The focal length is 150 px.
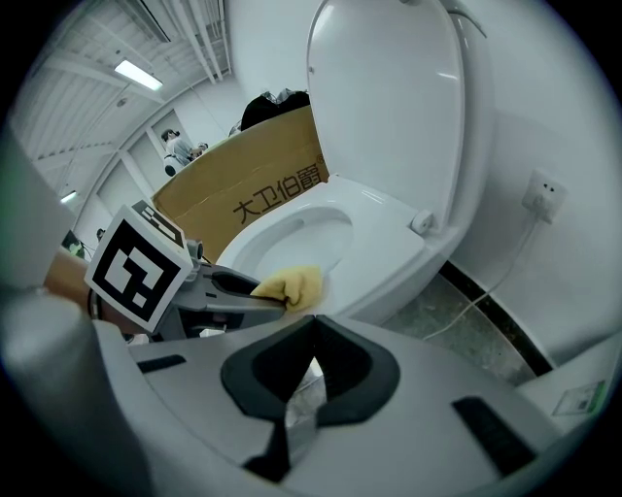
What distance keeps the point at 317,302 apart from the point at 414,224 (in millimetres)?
183

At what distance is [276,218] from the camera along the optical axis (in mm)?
400

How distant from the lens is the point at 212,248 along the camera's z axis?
0.512 metres

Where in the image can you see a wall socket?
[544, 195]

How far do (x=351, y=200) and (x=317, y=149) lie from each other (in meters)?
0.297

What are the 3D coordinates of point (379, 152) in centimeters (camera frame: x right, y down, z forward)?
(11.0, -16.1, 21.7)

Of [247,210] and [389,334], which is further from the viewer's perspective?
[247,210]

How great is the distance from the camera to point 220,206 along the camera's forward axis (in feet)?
1.463

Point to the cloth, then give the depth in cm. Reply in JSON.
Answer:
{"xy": [293, 284], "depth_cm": 16.5}

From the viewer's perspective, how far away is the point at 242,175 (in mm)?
423

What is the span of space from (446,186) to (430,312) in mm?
521

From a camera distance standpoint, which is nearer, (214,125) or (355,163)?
(355,163)

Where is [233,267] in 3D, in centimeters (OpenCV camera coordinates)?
(-20.0, 5.3, 33.1)

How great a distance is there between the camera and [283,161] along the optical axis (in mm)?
451

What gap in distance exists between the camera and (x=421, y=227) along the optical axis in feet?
0.633

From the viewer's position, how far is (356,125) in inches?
8.91

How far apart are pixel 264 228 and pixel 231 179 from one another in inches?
8.47

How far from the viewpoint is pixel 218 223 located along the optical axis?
18.68 inches

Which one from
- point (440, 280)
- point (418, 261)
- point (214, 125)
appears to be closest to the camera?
point (418, 261)
